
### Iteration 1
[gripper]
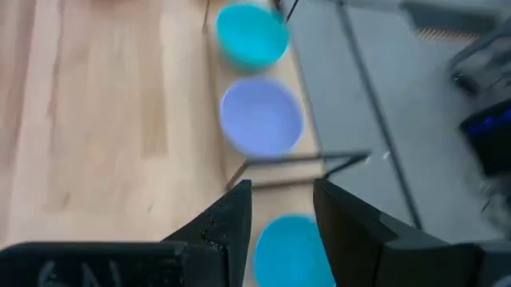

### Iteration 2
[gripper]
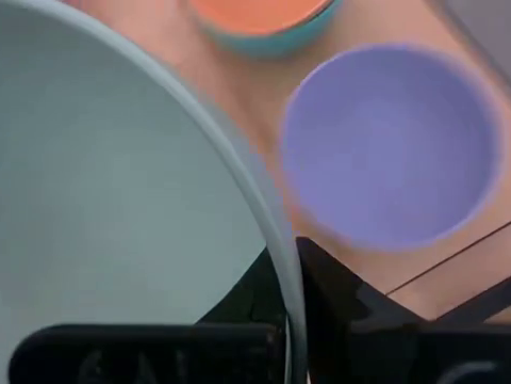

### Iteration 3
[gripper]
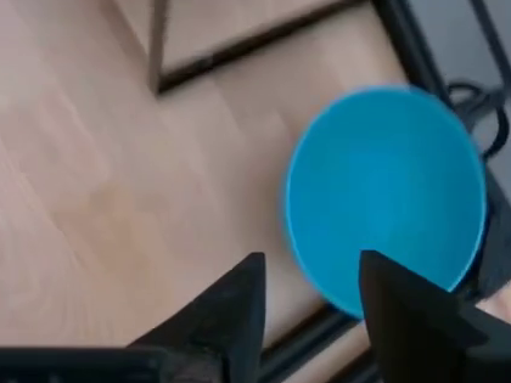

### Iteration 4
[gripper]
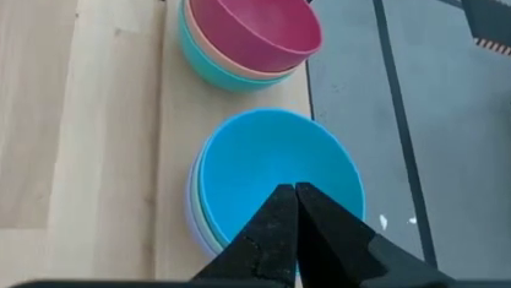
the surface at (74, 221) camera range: 398 mm.
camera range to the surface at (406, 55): 2076 mm.
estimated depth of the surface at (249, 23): 457 mm.
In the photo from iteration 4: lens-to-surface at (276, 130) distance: 380 mm.
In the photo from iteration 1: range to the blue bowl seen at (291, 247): 451 mm.
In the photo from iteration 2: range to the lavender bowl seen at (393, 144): 290 mm.
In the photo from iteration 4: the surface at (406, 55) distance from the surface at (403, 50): 32 mm.
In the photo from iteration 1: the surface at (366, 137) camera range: 1720 mm.
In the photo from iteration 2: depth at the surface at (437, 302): 304 mm.
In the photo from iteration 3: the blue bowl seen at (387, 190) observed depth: 290 mm.
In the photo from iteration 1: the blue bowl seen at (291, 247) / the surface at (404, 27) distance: 2562 mm.
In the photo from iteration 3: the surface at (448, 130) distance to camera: 266 mm.
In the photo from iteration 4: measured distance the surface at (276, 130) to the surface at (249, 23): 151 mm.
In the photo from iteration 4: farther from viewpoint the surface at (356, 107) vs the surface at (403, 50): The surface at (403, 50).
